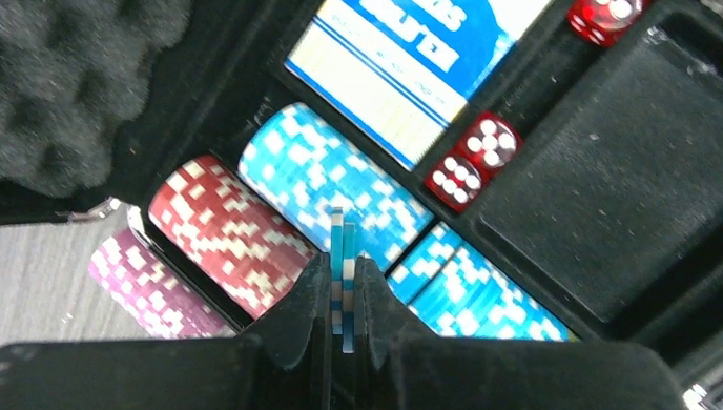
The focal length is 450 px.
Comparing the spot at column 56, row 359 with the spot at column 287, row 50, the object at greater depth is the spot at column 287, row 50.
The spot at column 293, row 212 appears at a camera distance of 169 millimetres.
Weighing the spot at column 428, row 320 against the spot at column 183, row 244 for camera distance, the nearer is the spot at column 428, row 320.
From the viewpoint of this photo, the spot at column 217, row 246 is 177 millimetres away.
